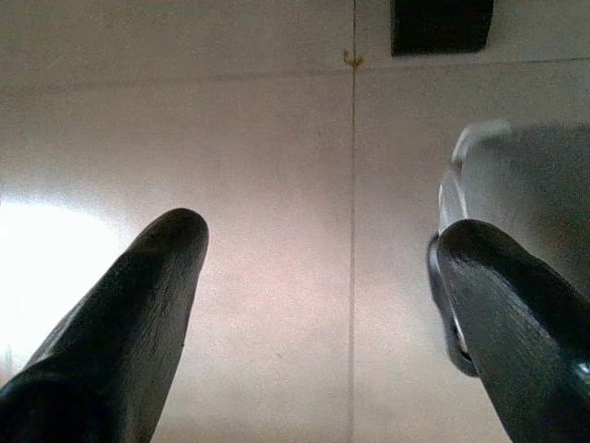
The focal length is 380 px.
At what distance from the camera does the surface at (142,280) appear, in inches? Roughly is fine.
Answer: ~3 inches
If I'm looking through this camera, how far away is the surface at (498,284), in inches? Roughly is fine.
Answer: ~3 inches
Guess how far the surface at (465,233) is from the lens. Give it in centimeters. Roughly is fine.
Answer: ~9 centimeters
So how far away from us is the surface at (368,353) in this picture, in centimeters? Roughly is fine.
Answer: ~58 centimeters
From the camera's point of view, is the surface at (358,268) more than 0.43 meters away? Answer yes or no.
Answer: yes
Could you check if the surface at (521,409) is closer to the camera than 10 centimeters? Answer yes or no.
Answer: yes
